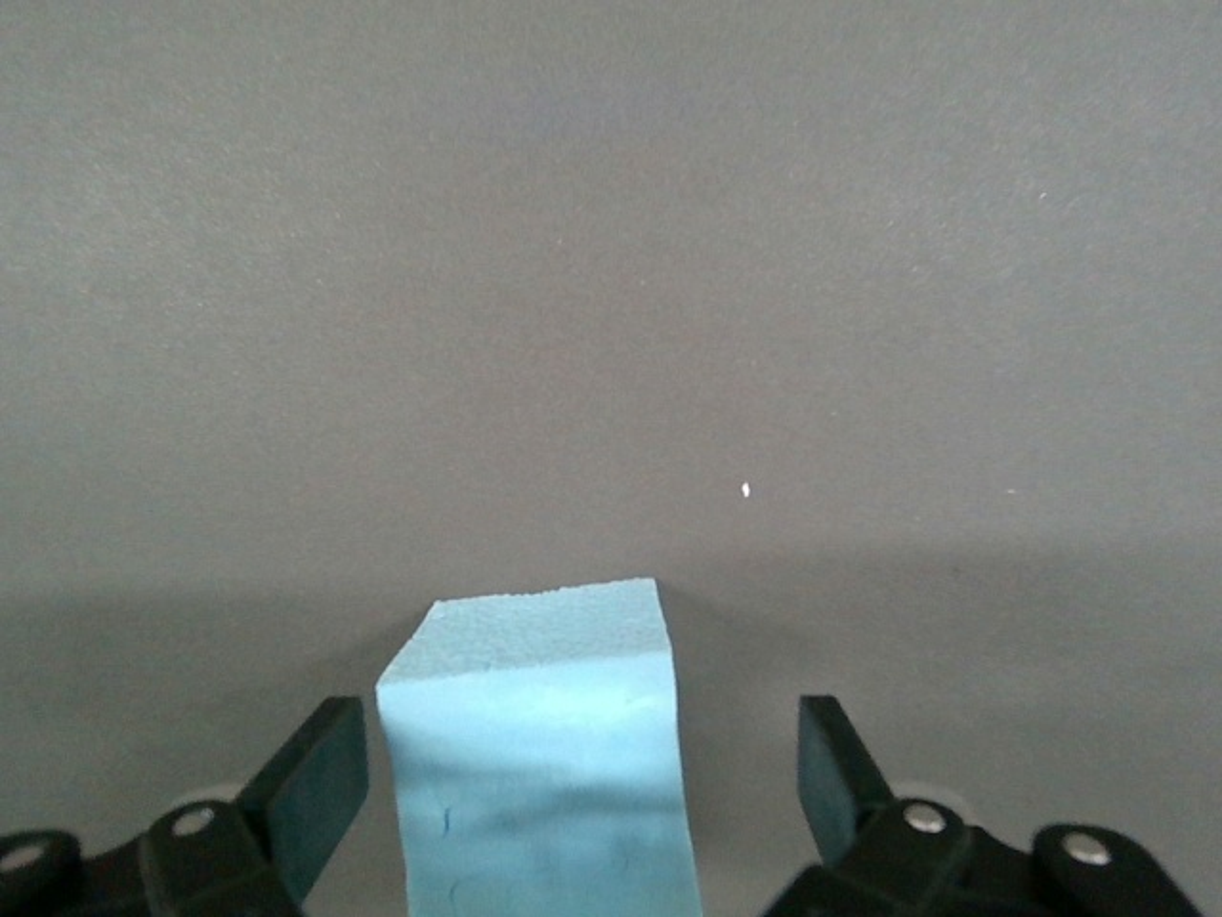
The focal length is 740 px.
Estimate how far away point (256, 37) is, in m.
0.187
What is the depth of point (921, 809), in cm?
10.6
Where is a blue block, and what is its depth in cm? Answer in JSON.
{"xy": [524, 705], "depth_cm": 14.1}
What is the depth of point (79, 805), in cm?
20.1
